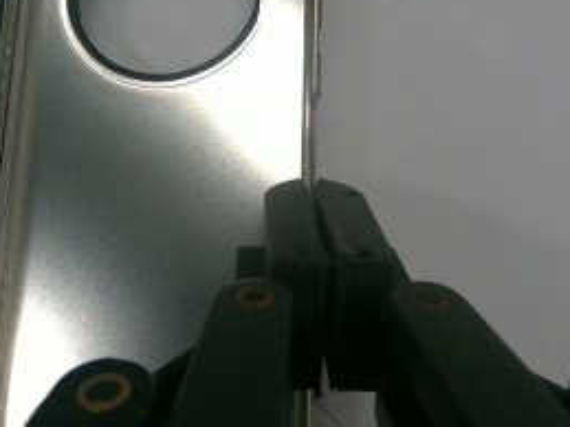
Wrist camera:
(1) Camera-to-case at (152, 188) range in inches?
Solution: 3.9
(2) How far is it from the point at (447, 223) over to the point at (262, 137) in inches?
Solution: 2.1
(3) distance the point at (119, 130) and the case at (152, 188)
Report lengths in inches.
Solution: 0.6
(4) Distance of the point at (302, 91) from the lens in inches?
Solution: 4.2
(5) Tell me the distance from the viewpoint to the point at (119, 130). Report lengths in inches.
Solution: 4.1
